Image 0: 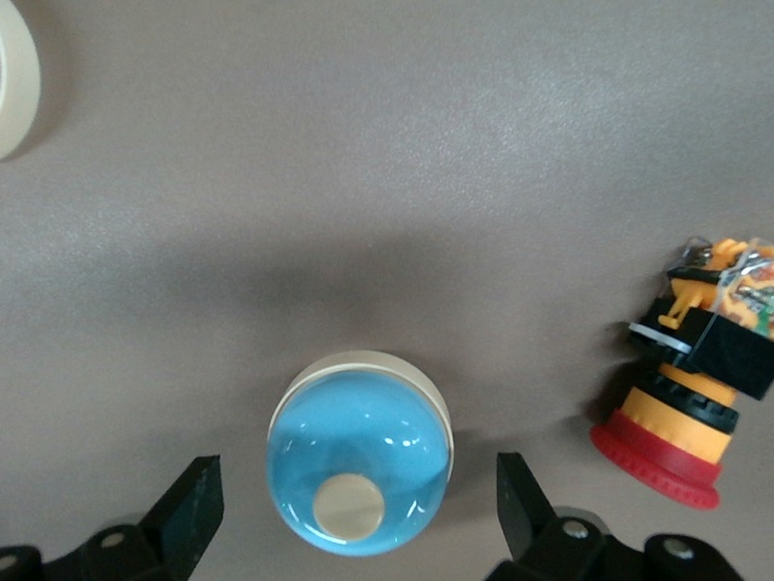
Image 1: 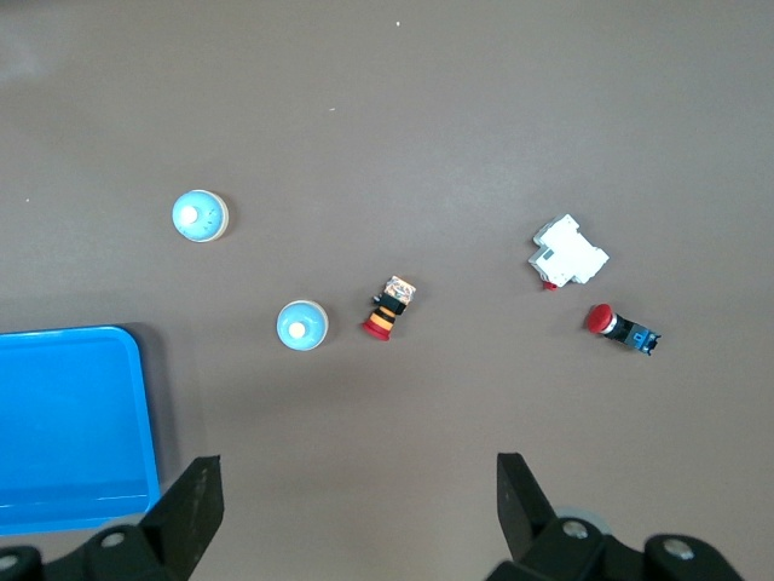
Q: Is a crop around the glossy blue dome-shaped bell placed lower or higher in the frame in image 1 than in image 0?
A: higher
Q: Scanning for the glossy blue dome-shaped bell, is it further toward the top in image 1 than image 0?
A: yes
